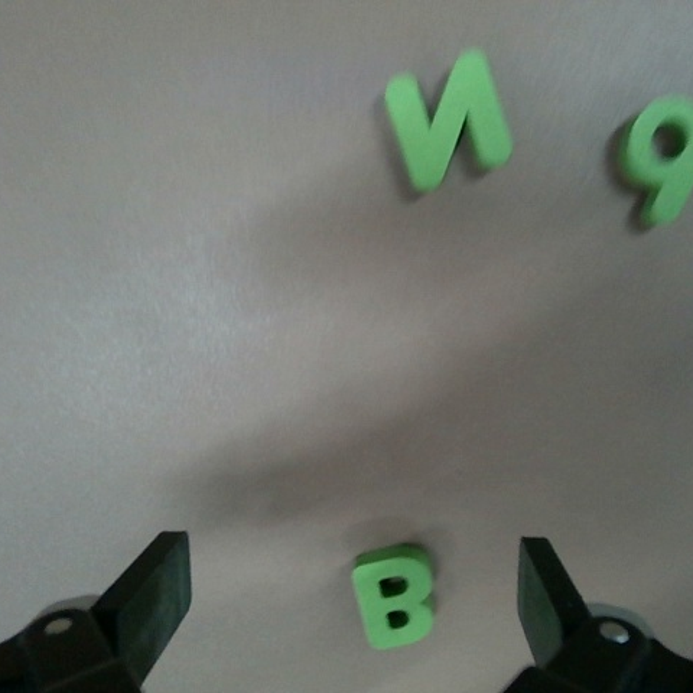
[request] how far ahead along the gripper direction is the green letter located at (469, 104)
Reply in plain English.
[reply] The approach depth from the fingertips to the green letter located at (469, 104) is about 0.5cm.
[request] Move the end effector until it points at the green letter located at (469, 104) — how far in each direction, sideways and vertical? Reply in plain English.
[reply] Aiming the tool tip at the green letter located at (469, 104) without moving forward requires 3.3cm right and 13.3cm up.
